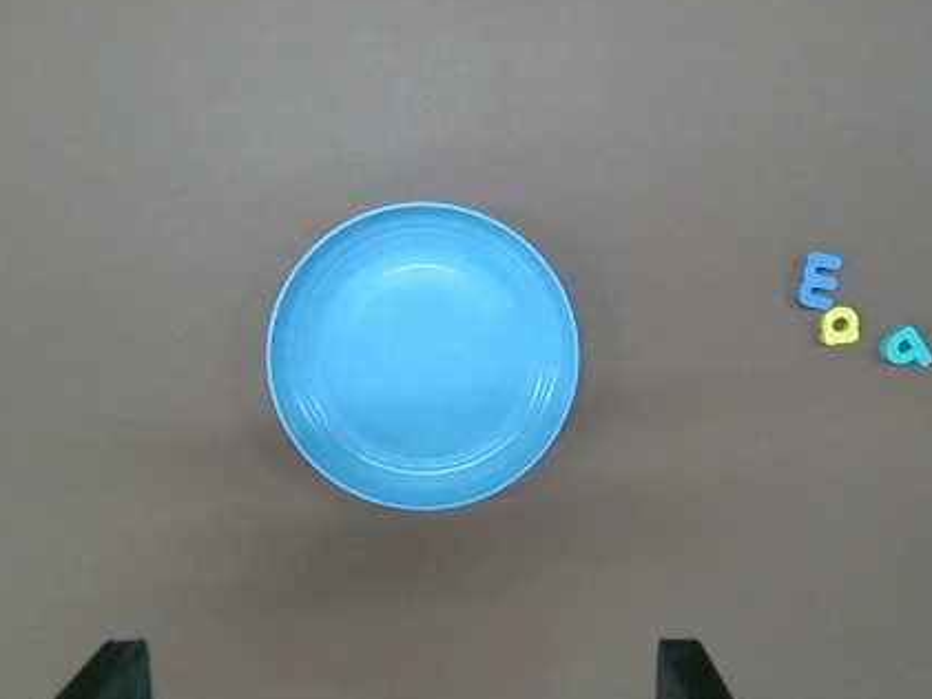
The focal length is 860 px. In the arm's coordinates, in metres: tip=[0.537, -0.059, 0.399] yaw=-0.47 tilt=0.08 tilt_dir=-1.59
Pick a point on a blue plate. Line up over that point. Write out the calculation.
Blue plate: pixel (421, 337)
Spot straight below the gripper: (424, 333)
Error right in the image: about -0.002 m
Error up in the image: about -0.002 m
Image right, in the arm's axes = (cos(yaw), sin(yaw)) = (cos(-0.47), sin(-0.47)) = (0.892, -0.453)
Image up, in the arm's axes = (-sin(yaw), cos(yaw)) = (0.453, 0.892)
Move = error right * image right + error up * image up = -0.002 * (0.892, -0.453) + (-0.002) * (0.453, 0.892) = (-0.003, -0.001) m
Target = tip + move = (0.537, -0.059) + (-0.003, -0.001) = (0.534, -0.060) m
Distance to move = sqrt((-0.003)^2 + (-0.001)^2) = 0.003 m
Lined up before moving (within 0.02 m)? 0.003 < 0.02, so yes
